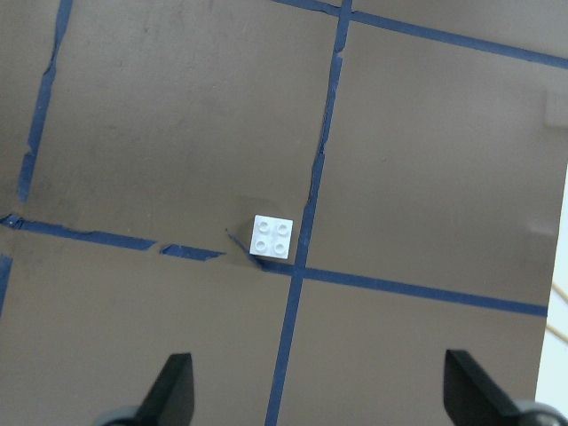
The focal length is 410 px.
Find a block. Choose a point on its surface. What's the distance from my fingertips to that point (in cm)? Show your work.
Where the fingertips would meet: pixel (316, 361), depth ≈ 16.0 cm
Block: pixel (271, 231), depth ≈ 33.4 cm
Forward = object depth − fingertip depth = 33.4 − 16.0 = 17.4 cm
Right of the fingertips ≈ -2.4 cm
Down from the fingertips ≈ -4.3 cm
Total distance = √(forward² + right² + down²) = √(17.4² + (-2.4)² + (-4.3)²) = 18.1 cm
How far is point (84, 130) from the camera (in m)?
0.346
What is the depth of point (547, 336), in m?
0.378
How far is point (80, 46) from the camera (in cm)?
35.0
